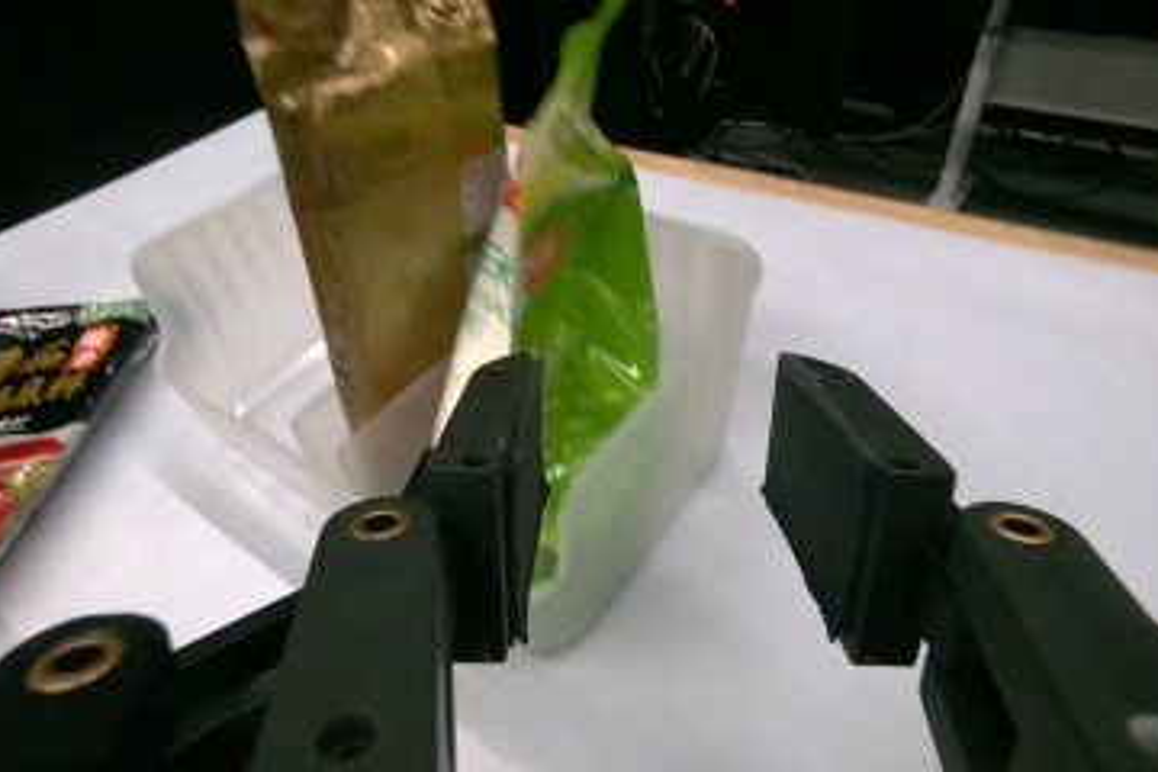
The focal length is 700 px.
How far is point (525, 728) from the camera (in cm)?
22.3
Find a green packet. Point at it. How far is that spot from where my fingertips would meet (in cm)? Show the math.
Where the fingertips would meet: at (651, 439), depth ≈ 11.2 cm
Green packet: at (561, 291), depth ≈ 21.4 cm
Ahead = object depth − fingertip depth = 21.4 − 11.2 = 10.2 cm
Right of the fingertips ≈ -1.9 cm
Down from the fingertips ≈ -3.8 cm
Straight-line distance = √(ahead² + right² + down²) = √(10.2² + (-1.9)² + (-3.8)²) = 11.0 cm
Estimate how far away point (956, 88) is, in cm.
171.2
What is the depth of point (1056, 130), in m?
1.74
